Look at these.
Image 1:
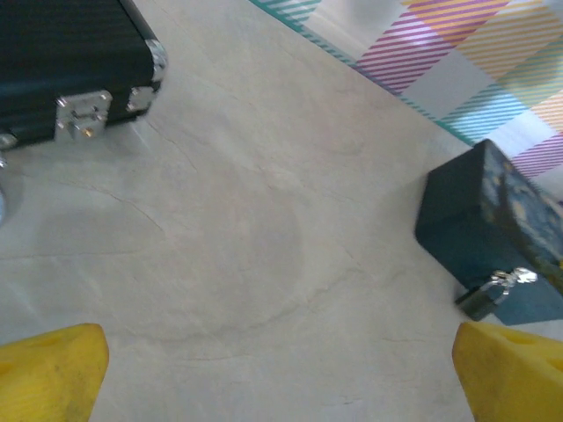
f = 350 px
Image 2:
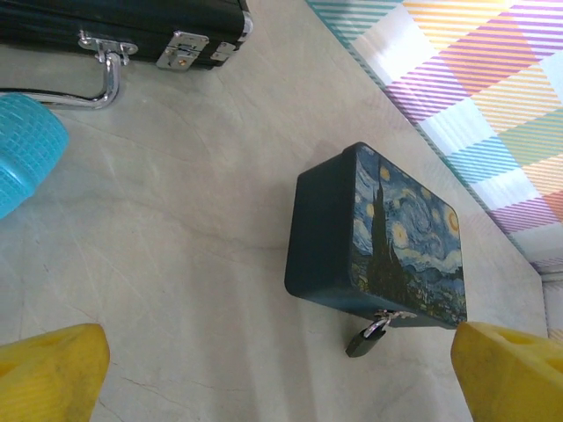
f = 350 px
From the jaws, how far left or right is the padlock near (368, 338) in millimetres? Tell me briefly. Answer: Probably 81 millimeters to the right.
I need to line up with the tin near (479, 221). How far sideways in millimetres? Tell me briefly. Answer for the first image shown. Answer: 187 millimeters to the right or so.
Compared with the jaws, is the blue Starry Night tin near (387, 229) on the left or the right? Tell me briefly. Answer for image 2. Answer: Looks like right.
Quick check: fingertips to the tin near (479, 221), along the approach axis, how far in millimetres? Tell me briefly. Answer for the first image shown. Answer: Something like 212 millimeters.
